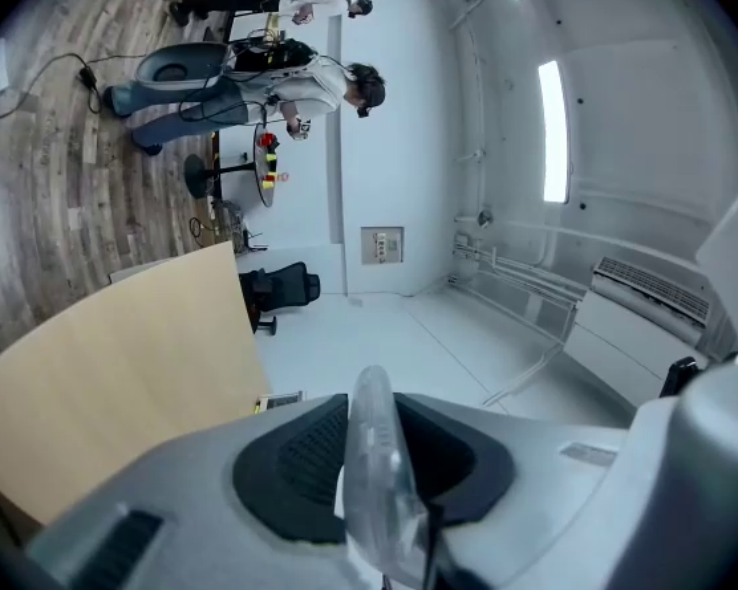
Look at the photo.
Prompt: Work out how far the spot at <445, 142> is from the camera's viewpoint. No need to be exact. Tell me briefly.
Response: Looking through the camera, the spot at <445, 142> is about 2.1 meters away.

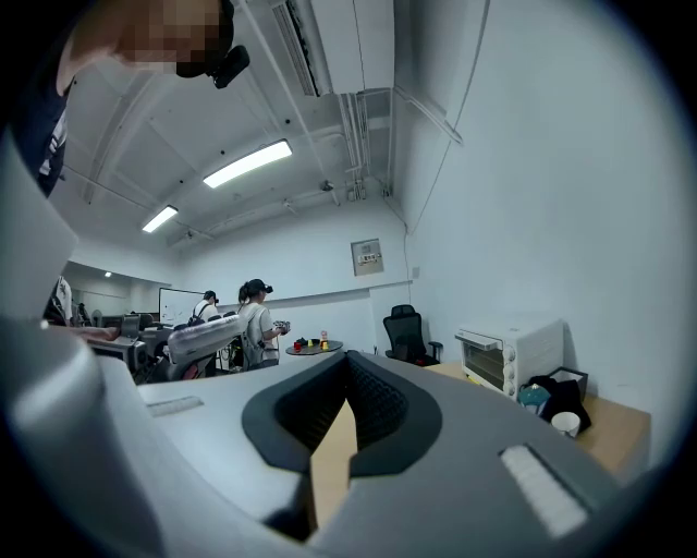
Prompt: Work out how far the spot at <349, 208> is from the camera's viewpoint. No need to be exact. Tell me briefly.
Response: Looking through the camera, the spot at <349, 208> is about 2.8 meters away.

